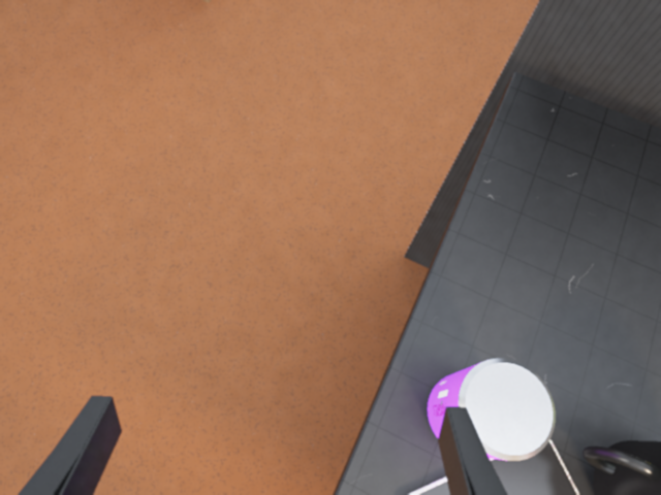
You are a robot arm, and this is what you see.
depth to the can @ (x=499, y=406): 0.35 m
the surface at (x=262, y=263) range from camera: 1.45 m
direct distance the surface at (x=262, y=263)–the surface at (x=61, y=294): 0.60 m
